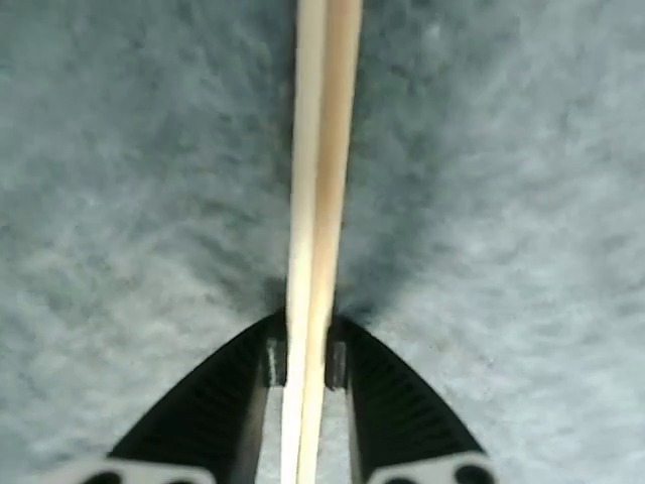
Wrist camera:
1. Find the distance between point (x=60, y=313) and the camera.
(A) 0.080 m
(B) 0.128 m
(B)
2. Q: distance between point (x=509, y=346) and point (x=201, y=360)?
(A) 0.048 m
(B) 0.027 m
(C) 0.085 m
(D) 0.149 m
(C)
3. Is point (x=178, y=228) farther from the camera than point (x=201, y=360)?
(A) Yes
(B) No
(B)
